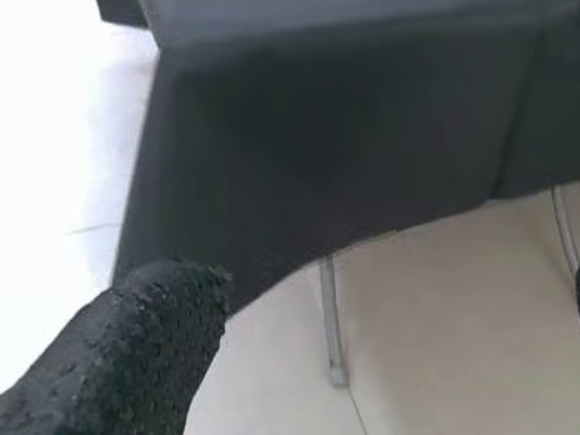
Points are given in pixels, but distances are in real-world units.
The distance of the spot at pixel <199, 70> from the spot at pixel <120, 403> is about 22.9 cm.
The distance of the spot at pixel <150, 138> from the spot at pixel <218, 151> is about 3.1 cm.
The distance of the spot at pixel <261, 90> from the spot at pixel <505, 12> is about 13.5 cm.
